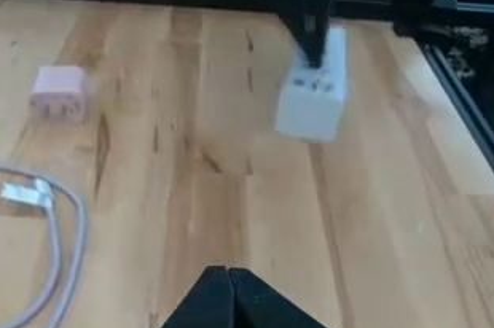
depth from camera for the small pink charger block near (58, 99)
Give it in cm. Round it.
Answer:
42 centimetres
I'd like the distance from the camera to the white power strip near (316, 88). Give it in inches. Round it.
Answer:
16 inches
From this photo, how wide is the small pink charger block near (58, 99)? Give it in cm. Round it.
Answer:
4 centimetres
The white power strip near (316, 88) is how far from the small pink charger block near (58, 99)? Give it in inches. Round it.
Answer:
8 inches
